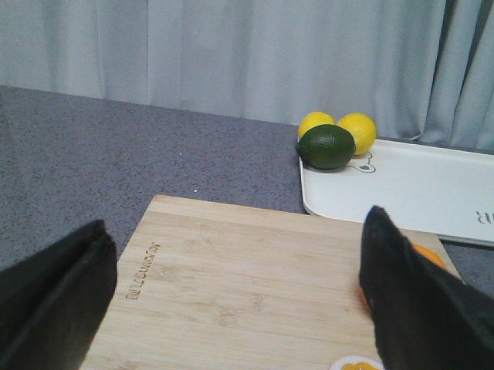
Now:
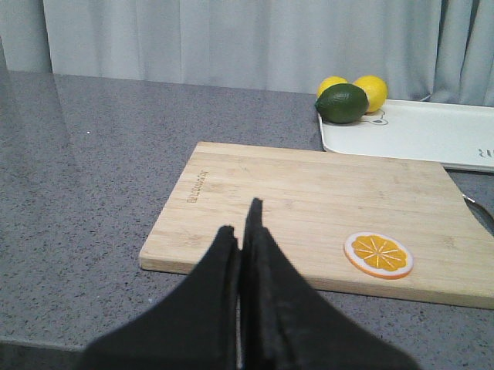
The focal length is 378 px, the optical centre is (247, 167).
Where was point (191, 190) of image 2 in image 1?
[134, 276]
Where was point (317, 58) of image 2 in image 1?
[300, 87]
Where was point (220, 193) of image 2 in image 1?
[171, 283]
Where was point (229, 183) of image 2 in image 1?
[185, 264]
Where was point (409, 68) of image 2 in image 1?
[400, 104]
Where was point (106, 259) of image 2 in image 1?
out of view
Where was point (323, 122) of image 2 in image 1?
[304, 167]
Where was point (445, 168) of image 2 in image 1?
[442, 240]
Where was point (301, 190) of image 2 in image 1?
[274, 278]
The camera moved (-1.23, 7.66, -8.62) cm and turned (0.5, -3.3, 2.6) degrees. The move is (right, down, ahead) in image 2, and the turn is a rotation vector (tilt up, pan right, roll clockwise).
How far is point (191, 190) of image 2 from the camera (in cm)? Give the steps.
In image 1: (134, 276)
Lens distortion: small
Without the rotation = (134, 276) rotated by (-0.5, 3.3, -2.6) degrees = (162, 282)
Disparity in y = 282 - 190 = 92 px
Pixels from centre = 282 - 167 = 115 px
Depth = (focal length * move down - pixels from centre * move ahead) / disparity = (378 * 7.66 - 115 * (-8.62)) / 92 = (2895.48 - (-991.3)) / 92 = 3886.78 / 92 = 42.2 cm
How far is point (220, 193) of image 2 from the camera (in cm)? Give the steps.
In image 1: (171, 283)
Lens distortion: small
Without the rotation = (171, 283) rotated by (-0.5, 3.3, -2.6) degrees = (199, 288)
Disparity in y = 288 - 193 = 95 px
Pixels from centre = 288 - 167 = 121 px
Depth = (focal length * move down - pixels from centre * move ahead) / disparity = (378 * 7.66 - 121 * (-8.62)) / 95 = (2895.48 - (-1043.02)) / 95 = 3938.5 / 95 = 41.5 cm
